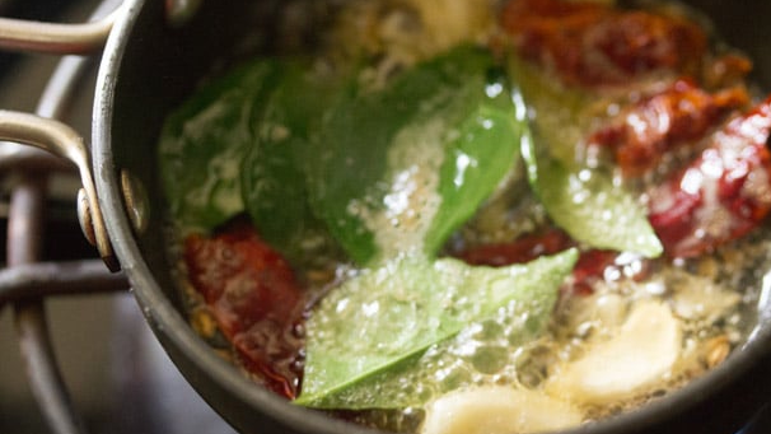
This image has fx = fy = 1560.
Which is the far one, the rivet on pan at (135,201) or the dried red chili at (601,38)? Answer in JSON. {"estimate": "dried red chili"}
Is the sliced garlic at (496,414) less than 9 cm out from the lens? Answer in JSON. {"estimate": false}
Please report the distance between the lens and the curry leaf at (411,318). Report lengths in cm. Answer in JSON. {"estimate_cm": 19.4}
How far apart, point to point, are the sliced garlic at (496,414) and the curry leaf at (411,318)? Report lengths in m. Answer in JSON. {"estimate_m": 0.018}
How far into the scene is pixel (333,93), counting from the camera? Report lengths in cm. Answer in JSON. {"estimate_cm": 22.1}
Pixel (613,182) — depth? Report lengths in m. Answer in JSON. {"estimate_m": 0.214}
